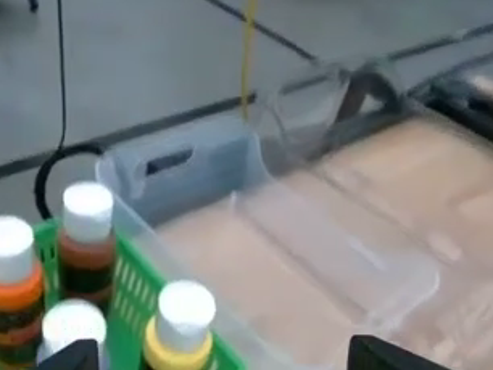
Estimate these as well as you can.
What gripper opening do I need for the white cap seen at [187, 308]?
Answer: 1.0 inches
Depth estimate for the white cap seen at [187, 308], please.
Answer: 9.5 inches
